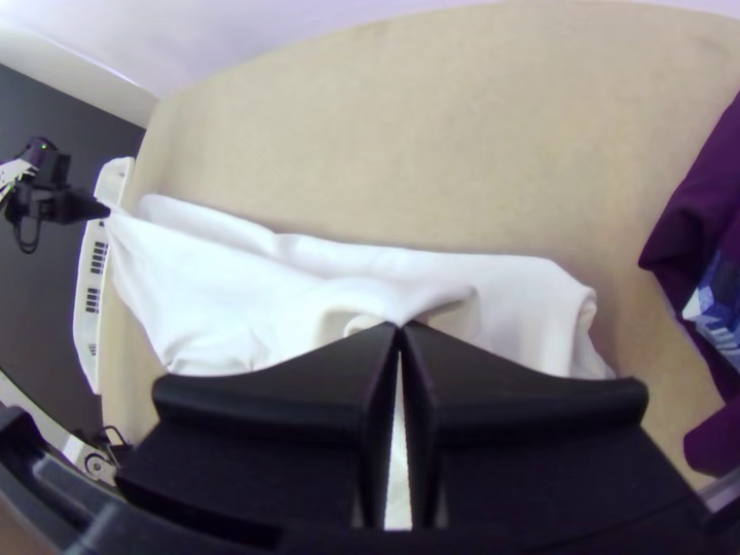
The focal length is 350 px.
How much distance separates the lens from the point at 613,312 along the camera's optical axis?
0.161 m

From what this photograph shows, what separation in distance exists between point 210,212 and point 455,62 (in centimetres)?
29.2

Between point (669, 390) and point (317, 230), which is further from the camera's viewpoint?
point (317, 230)

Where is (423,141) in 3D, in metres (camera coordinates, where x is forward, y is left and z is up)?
(0.239, -0.038, 0.098)

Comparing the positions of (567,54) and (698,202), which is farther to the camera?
(567,54)

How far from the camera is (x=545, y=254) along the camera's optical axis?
0.611 ft

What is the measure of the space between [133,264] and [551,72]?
1.594 feet

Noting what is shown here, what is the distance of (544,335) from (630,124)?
142 mm

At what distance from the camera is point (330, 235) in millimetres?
273

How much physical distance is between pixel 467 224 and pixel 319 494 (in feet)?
0.662

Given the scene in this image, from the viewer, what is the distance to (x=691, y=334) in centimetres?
12.6

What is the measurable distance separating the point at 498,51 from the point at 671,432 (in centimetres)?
28.6

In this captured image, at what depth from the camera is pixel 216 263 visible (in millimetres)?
295

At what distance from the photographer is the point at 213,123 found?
16.43 inches

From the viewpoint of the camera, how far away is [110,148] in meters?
1.211

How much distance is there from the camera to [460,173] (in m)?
0.221

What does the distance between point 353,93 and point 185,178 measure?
0.950ft

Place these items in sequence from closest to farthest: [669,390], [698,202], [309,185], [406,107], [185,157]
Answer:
[698,202], [669,390], [406,107], [309,185], [185,157]

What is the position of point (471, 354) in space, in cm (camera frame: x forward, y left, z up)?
(6.7, -2.0, -1.5)

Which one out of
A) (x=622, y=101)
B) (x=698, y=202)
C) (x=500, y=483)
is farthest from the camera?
(x=622, y=101)

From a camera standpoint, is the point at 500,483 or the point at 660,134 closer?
the point at 500,483

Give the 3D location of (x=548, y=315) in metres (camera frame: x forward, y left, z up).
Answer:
(0.171, -0.094, -0.022)

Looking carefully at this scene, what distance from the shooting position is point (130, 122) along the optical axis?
4.077ft
